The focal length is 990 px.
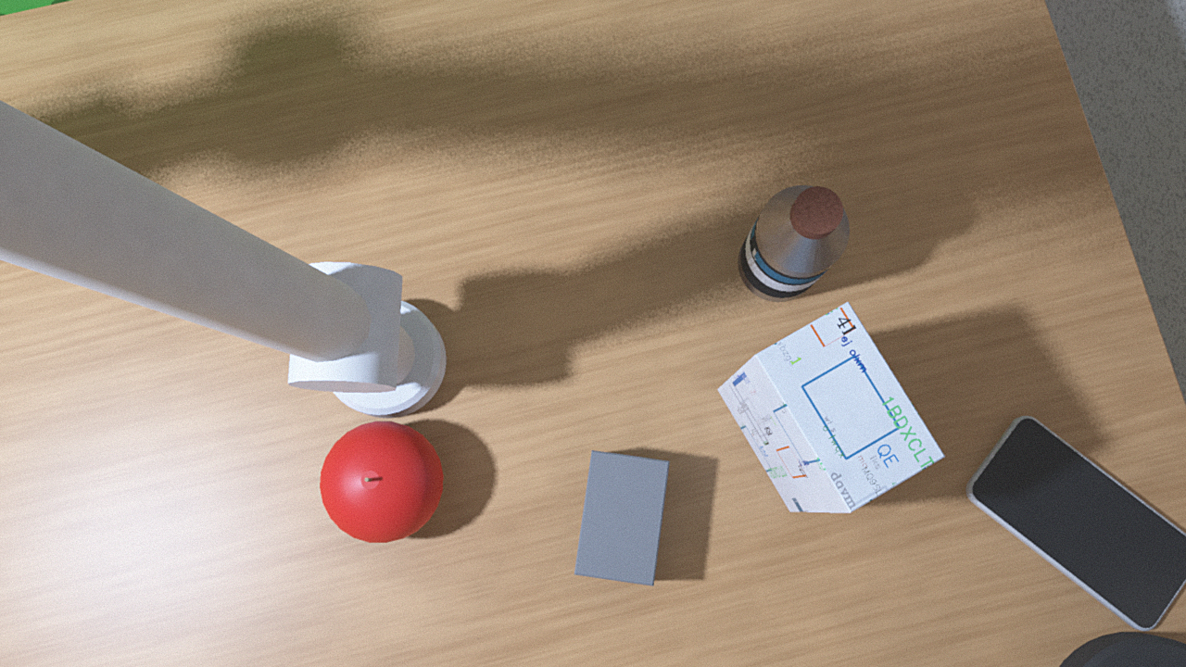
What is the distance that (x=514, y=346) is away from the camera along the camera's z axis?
724 millimetres

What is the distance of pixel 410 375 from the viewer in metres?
0.69

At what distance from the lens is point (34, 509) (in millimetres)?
702

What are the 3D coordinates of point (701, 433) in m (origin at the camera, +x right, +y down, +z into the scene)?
(0.078, 0.071, 0.714)

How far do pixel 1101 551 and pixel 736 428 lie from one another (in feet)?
0.87

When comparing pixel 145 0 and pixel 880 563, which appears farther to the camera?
pixel 145 0

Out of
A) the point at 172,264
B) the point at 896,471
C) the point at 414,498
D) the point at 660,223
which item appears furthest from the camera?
the point at 660,223

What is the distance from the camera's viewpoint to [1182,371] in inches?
45.47

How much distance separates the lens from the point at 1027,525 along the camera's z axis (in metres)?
0.69

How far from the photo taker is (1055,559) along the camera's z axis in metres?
0.69

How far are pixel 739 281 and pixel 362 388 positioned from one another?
11.49 inches

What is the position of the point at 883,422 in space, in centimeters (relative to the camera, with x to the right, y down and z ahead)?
(16.0, 4.9, 54.9)

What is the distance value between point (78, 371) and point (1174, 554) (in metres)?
0.79

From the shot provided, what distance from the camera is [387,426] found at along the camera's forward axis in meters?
0.66

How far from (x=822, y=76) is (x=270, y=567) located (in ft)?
1.78

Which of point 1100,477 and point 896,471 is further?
point 1100,477

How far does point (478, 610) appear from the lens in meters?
0.69
